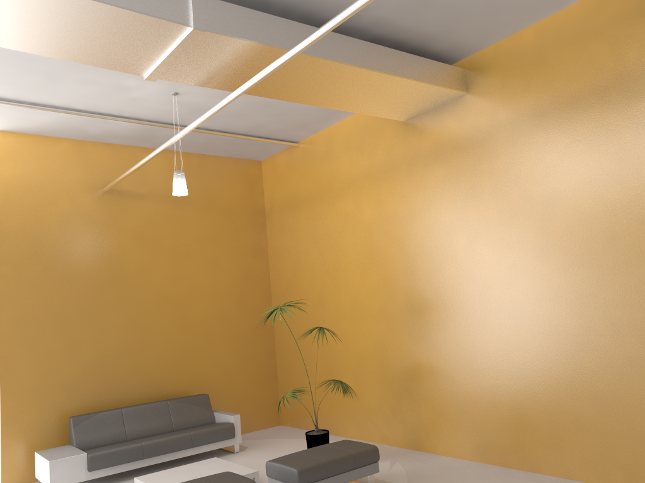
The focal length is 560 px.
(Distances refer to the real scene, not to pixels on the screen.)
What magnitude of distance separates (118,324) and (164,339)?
71 centimetres

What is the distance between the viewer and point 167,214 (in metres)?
8.54

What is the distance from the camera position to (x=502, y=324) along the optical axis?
593cm

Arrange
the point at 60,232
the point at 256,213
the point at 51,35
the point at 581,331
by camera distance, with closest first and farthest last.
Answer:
the point at 51,35, the point at 581,331, the point at 60,232, the point at 256,213

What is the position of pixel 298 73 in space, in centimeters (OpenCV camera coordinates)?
(-22, -159, 529)

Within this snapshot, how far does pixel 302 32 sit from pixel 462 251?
3.00m

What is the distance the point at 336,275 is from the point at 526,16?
13.7 feet

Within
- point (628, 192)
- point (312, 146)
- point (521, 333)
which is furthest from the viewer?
point (312, 146)

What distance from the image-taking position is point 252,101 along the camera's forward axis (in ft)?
23.2

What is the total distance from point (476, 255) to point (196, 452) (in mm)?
4322

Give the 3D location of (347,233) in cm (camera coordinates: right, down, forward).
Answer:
(35, -12, 793)

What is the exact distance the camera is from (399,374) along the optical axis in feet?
23.3

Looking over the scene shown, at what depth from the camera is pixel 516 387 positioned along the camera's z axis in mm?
5784

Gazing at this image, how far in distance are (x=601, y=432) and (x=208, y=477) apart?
3582 millimetres

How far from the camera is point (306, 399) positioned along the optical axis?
8.66 meters

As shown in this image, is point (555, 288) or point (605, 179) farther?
point (555, 288)

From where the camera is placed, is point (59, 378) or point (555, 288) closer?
point (555, 288)

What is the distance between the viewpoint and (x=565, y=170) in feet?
17.7

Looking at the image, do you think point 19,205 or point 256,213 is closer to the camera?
point 19,205

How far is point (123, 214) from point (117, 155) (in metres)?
0.89

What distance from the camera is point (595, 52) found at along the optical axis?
5.18m

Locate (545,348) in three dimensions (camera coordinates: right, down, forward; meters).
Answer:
(2.21, 1.06, 5.54)

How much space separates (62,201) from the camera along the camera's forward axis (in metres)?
7.64
